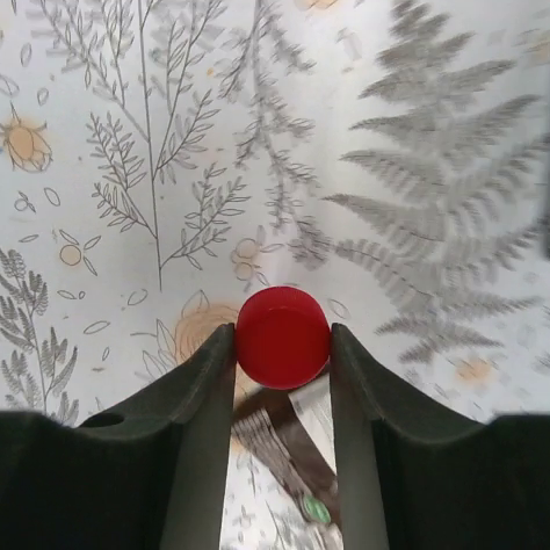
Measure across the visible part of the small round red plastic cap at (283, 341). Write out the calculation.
Physical size ≈ 3.3 cm
Edges: (283, 287), (283, 389)
Size in the image = 389 − 287 = 102 px
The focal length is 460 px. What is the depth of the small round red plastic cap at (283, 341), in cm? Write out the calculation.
Distance from the camera = focal length × physical size / size in the image = 460 × 3.3 / 102 = 14.9 cm
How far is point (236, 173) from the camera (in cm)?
19.0
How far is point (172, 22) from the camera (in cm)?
17.3
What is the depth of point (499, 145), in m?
0.189
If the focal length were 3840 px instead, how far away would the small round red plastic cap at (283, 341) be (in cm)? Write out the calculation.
Distance from the camera = focal length × physical size / size in the image = 3840 × 3.3 / 102 = 124.2 cm
